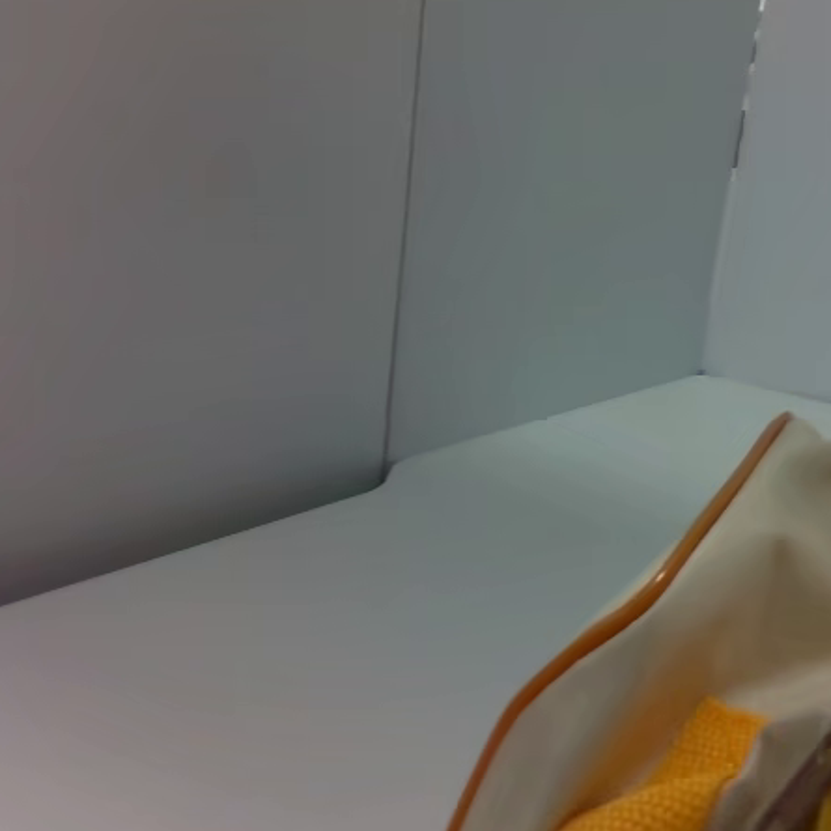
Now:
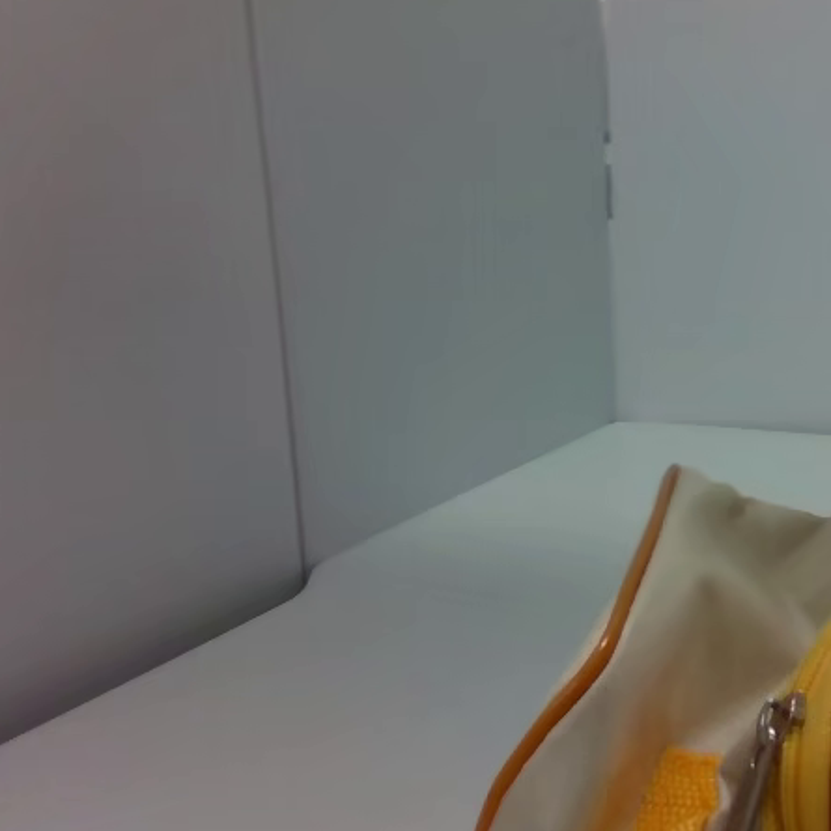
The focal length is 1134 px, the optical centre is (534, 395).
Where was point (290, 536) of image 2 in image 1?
[375, 430]
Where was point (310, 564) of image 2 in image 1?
[391, 461]
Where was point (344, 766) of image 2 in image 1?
[415, 665]
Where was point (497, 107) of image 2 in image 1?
[648, 32]
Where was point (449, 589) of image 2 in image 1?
[525, 510]
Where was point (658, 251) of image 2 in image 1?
[776, 209]
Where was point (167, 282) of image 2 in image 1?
[304, 153]
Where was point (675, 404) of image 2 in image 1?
[762, 368]
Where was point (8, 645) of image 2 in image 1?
[99, 484]
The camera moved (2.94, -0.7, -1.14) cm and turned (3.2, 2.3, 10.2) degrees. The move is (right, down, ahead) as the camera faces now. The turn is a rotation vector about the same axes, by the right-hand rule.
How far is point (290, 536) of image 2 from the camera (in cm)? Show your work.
Match in image 1: (375, 430)
Lens distortion: small
Corrected for the turn = (375, 430) rotated by (-3.2, -2.3, -10.2) degrees = (342, 526)
Disparity in x = 342 - 290 = 52 px
Pixels from centre = 342 - 534 = -192 px
Depth = (focal length * move right - pixels from centre * move ahead) / disparity = (1134 * 2.94 - (-192) * (-1.14)) / 52 = (3333.96 - 218.88) / 52 = 3115.08 / 52 = 59.9 cm
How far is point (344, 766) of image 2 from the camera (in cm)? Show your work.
Match in image 1: (415, 665)
Lens distortion: small
Corrected for the turn = (415, 665) rotated by (-3.2, -2.3, -10.2) degrees = (423, 755)
Disparity in x = 423 - 344 = 79 px
Pixels from centre = 423 - 534 = -111 px
Depth = (focal length * move right - pixels from centre * move ahead) / disparity = (1134 * 2.94 - (-111) * (-1.14)) / 79 = (3333.96 - 126.54) / 79 = 3207.42 / 79 = 40.6 cm
